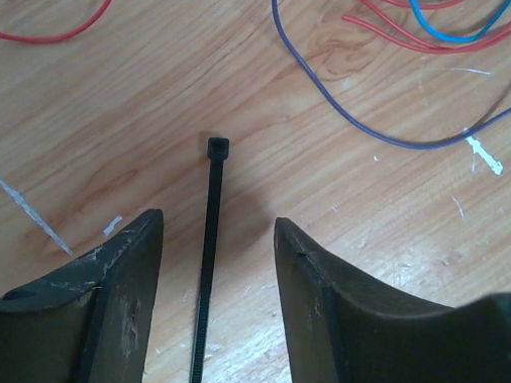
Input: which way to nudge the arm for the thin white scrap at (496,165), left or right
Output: right
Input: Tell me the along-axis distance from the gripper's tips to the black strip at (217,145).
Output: approximately 0.024 metres
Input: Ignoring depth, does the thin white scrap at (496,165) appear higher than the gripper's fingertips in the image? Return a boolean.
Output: true
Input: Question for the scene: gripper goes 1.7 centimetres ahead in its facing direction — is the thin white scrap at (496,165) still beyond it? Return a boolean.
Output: true
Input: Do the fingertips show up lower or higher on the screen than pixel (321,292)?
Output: higher
